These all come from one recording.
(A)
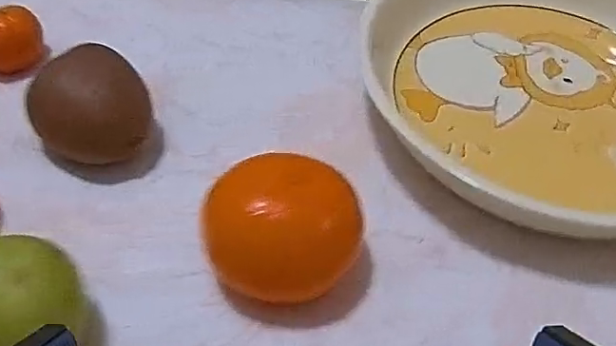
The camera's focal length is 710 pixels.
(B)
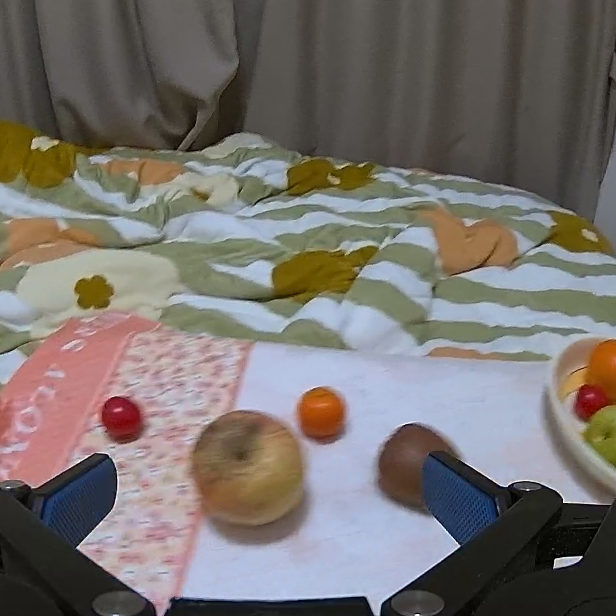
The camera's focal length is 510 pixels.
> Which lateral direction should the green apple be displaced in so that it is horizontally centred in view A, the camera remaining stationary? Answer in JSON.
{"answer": "right"}
